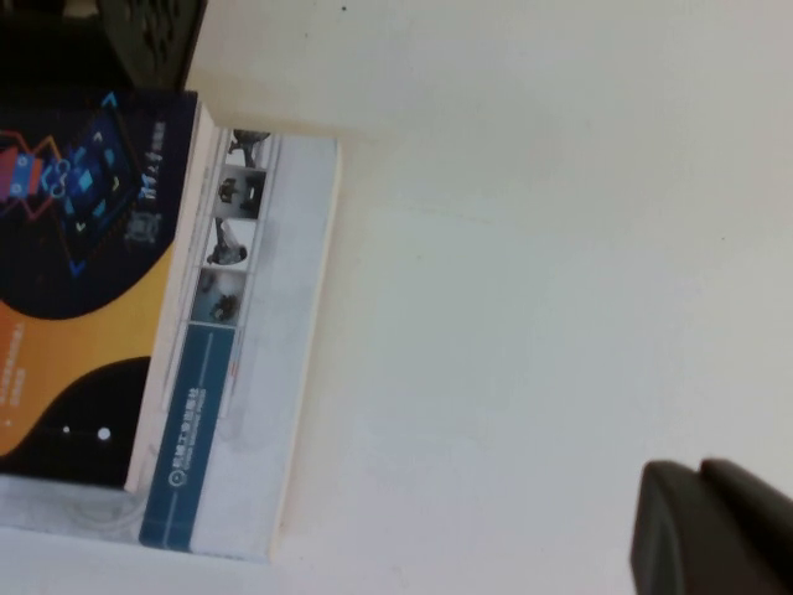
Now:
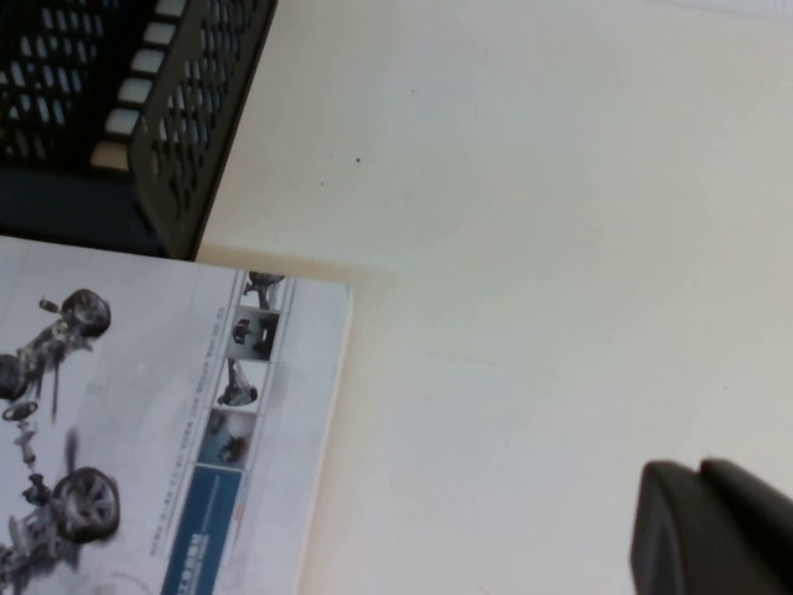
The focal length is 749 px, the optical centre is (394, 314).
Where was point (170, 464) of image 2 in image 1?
[163, 322]
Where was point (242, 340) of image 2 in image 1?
[229, 199]
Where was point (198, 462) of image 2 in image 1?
[191, 321]
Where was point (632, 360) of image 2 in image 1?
[628, 214]
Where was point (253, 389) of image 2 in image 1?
[242, 248]
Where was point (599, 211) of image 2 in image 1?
[598, 60]
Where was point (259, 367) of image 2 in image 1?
[248, 226]
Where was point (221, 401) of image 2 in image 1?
[210, 260]
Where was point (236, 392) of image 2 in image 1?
[225, 251]
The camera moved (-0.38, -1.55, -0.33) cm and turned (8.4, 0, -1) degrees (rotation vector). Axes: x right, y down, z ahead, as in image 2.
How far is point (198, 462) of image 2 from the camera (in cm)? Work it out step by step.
In image 1: (191, 321)
Lens distortion: small
Without the rotation = (191, 321) rotated by (-8.4, 0, 1) degrees = (188, 428)
Parallax in y = 428 - 462 = -34 px
Pixels from centre = 428 - 314 = 114 px
Depth = (focal length * move down - pixels from centre * move ahead) / parallax = (749 * (-1.55) - 114 * (-0.33)) / (-34) = (-1160.95 - (-37.62)) / (-34) = -1123.33 / (-34) = 33.0 cm
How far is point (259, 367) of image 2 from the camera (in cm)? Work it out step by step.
In image 1: (248, 226)
Lens distortion: small
Without the rotation = (248, 226) rotated by (-8.4, 0, 1) degrees = (250, 334)
Parallax in y = 334 - 367 = -33 px
Pixels from centre = 334 - 314 = 20 px
Depth = (focal length * move down - pixels from centre * move ahead) / parallax = (749 * (-1.55) - 20 * (-0.33)) / (-33) = (-1160.95 - (-6.6)) / (-33) = -1154.35 / (-33) = 35.0 cm
